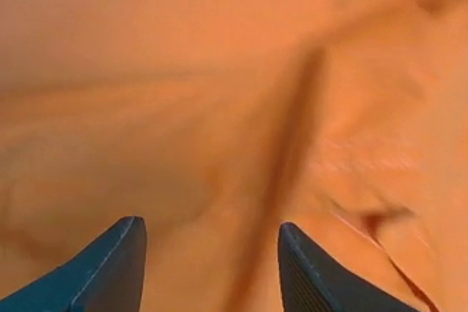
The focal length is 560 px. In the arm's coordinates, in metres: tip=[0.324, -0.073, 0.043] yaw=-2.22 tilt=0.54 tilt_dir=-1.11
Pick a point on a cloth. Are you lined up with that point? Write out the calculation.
Cloth: pixel (390, 33)
Going straight down, the gripper lands at: (187, 192)
Gap right in the picture ≈ 0.064 m
Gap up in the picture ≈ 0.045 m
Picture right, in the arm's axes = (cos(yaw), sin(yaw)) = (cos(-2.22), sin(-2.22)) = (-0.605, -0.797)
Picture up, in the arm's axes = (-sin(yaw), cos(yaw)) = (0.797, -0.605)
Move = gap right × picture right + gap up × picture up = 0.064 × (-0.605, -0.797) + 0.045 × (0.797, -0.605) = (-0.003, -0.078) m
New position = tip + move = (0.324, -0.073) + (-0.003, -0.078) = (0.321, -0.151) m
Length of the move = √((-0.003)² + (-0.078)²) = 0.078 m
Lined up (within 0.02 m)? 0.078 ≥ 0.02, so no
